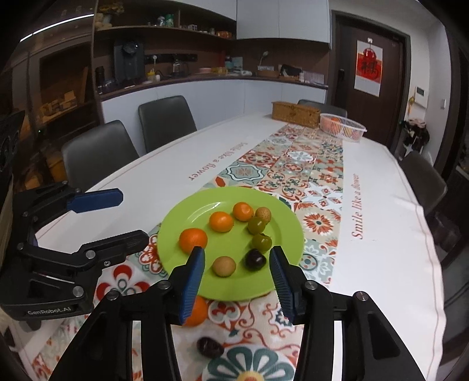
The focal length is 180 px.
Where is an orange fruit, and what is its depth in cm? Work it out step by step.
Pixel: (191, 237)
Endpoints: (179, 245), (206, 234)
Size in the image = √((206 − 179)² + (245 − 234)²) = 29 px
Real size ≈ 3.9 cm
Depth = focal length × real size / size in the image = 180 × 3.9 / 29 = 24.2 cm
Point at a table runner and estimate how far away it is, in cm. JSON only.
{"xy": [297, 166], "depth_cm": 46.7}
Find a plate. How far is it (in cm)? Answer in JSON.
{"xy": [193, 212], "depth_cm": 30.2}
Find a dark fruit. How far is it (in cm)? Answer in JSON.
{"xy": [207, 345], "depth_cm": 13.4}
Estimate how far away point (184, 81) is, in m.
1.046
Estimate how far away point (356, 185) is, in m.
0.404
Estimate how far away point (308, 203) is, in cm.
34.3
